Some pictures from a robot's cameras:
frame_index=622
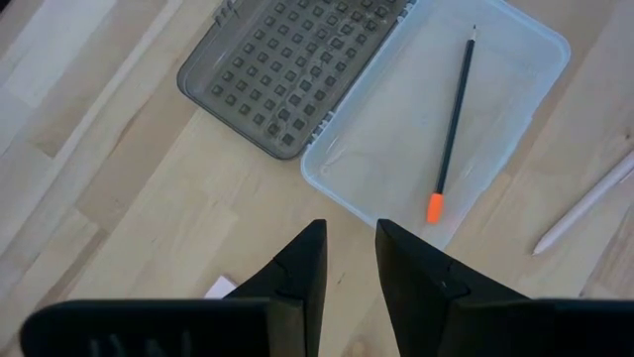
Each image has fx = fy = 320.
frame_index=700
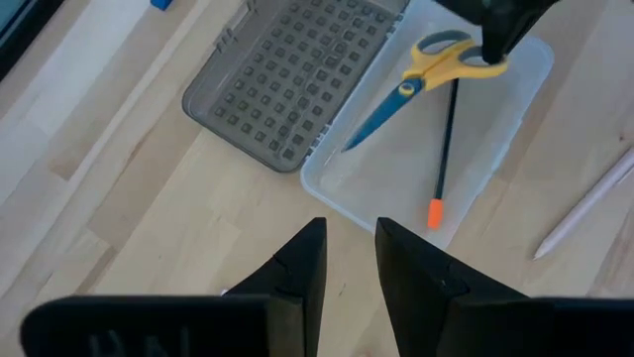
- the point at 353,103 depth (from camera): 0.305 metres
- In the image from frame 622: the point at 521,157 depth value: 0.291 metres
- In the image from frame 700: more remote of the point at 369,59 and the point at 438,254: the point at 369,59
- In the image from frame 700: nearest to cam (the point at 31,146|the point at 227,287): the point at 227,287
